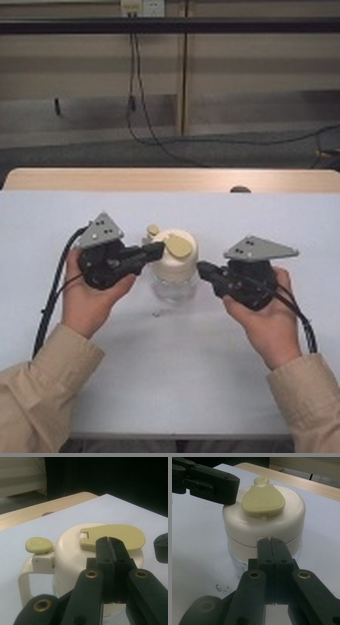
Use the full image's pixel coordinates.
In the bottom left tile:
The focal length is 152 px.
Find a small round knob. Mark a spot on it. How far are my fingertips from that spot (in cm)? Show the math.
Where the fingertips would meet: at (106, 549), depth ≈ 11.2 cm
Small round knob: at (38, 544), depth ≈ 12.4 cm
Forward = object depth - fingertip depth = 12.4 - 11.2 = 1.2 cm
Right of the fingertips ≈ -5.4 cm
Down from the fingertips ≈ -0.3 cm
Total distance = √(forward² + right² + down²) = √(1.2² + (-5.4)² + (-0.3)²) = 5.5 cm
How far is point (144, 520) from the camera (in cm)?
43.7
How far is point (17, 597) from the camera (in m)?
0.200
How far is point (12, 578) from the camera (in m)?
0.222
